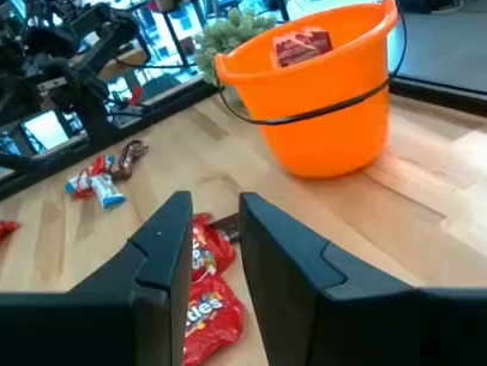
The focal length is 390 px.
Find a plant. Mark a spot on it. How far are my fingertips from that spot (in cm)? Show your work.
Where the fingertips would meet: pixel (226, 214), depth ≈ 10.9 cm
Plant: pixel (222, 36), depth ≈ 59.8 cm
Ahead = object depth − fingertip depth = 59.8 − 10.9 = 48.9 cm
Right of the fingertips ≈ 4.2 cm
Down from the fingertips ≈ -19.0 cm
Straight-line distance = √(ahead² + right² + down²) = √(48.9² + 4.2² + (-19.0)²) = 52.6 cm
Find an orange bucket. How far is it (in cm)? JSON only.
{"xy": [329, 144], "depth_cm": 35.2}
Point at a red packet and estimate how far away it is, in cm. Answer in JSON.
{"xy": [215, 307], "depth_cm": 29.6}
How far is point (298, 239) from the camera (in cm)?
7.6
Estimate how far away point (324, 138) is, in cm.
34.8
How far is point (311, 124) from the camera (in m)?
0.340
